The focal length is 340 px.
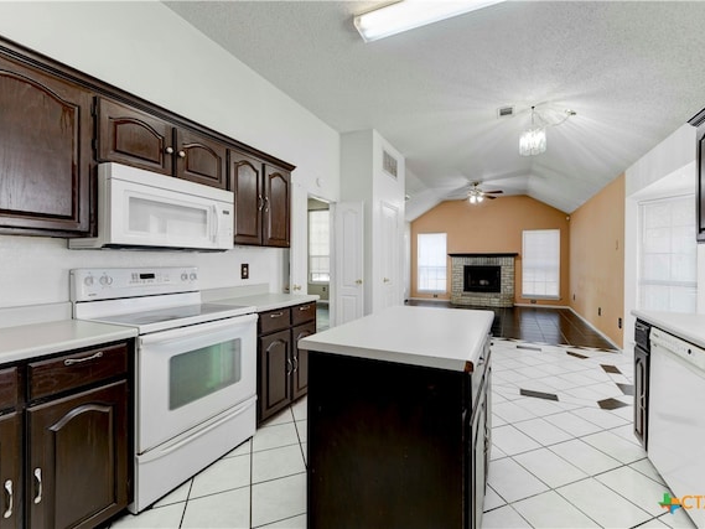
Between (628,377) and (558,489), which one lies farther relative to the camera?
(628,377)

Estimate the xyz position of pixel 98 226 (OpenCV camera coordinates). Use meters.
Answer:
(-1.24, -0.19, 1.73)

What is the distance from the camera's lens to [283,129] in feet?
11.2

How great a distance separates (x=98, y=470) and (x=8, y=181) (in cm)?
125

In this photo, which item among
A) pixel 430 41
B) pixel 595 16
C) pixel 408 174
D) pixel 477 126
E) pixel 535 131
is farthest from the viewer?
pixel 408 174

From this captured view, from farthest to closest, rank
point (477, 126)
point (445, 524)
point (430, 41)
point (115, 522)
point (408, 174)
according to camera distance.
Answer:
point (408, 174) > point (477, 126) > point (430, 41) > point (115, 522) > point (445, 524)

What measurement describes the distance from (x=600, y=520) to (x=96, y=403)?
92.3 inches

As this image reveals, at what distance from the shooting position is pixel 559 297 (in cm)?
859

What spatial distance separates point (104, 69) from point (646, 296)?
586cm

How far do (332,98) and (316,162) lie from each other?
2.35 ft

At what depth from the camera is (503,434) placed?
2.39 meters

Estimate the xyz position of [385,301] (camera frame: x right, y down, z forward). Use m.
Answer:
(0.47, 0.51, 4.69)

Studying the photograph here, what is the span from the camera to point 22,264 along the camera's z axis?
1.68 m

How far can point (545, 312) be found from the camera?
7.77 meters

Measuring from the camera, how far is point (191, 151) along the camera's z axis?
7.29 ft

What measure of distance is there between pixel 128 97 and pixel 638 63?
129 inches

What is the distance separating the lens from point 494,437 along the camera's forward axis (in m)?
2.35

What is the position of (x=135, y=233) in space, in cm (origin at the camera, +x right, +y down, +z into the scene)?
(-112, -16, 183)

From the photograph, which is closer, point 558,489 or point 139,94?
point 558,489

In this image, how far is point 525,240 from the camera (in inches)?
352

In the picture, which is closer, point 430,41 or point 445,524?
point 445,524

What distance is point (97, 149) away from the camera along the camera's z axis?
173 centimetres

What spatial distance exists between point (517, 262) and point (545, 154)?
458cm
